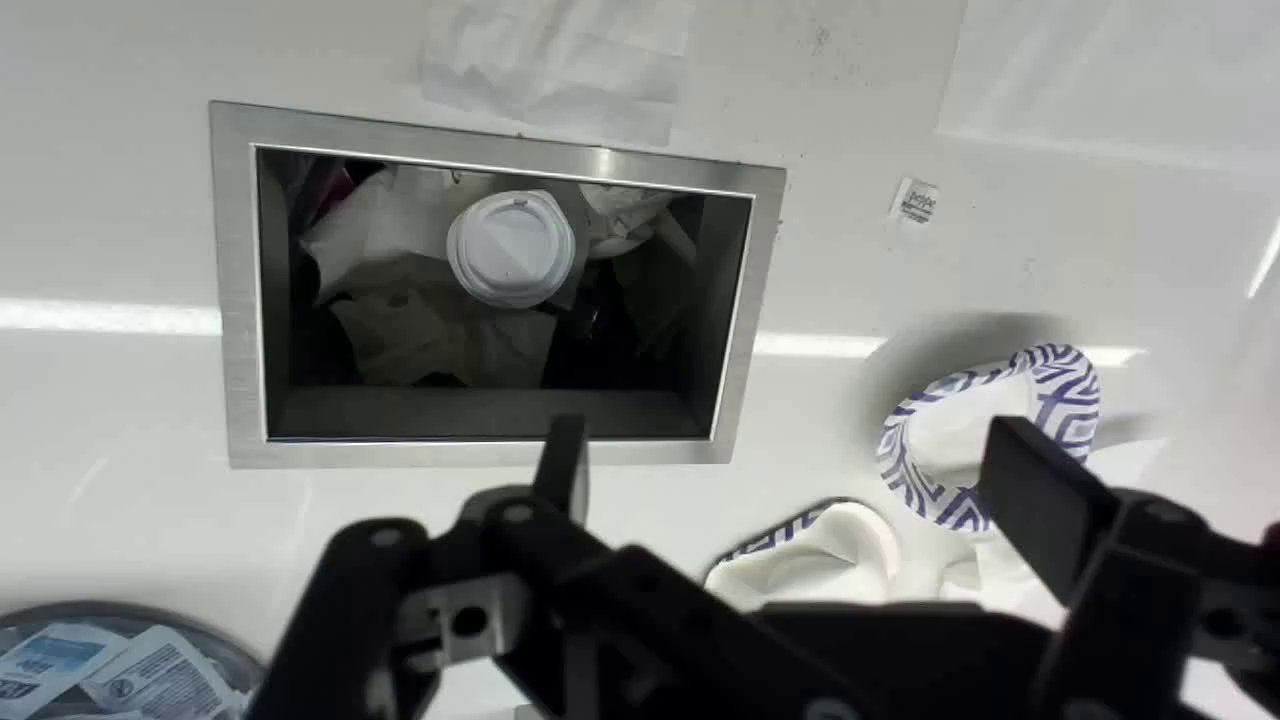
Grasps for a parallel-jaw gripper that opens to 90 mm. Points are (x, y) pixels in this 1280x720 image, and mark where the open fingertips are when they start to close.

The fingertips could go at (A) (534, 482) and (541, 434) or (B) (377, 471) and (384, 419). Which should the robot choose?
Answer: B

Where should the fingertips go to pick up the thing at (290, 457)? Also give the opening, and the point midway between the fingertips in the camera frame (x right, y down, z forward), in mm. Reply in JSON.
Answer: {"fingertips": [[411, 415], [411, 475]], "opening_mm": 39, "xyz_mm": [-134, 48, 419]}

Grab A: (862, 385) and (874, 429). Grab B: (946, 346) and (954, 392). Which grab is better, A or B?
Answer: B

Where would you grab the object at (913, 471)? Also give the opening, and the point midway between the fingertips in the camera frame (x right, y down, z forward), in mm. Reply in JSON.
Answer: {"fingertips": [[976, 344], [994, 402]], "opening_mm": 53, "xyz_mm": [234, 8, 505]}

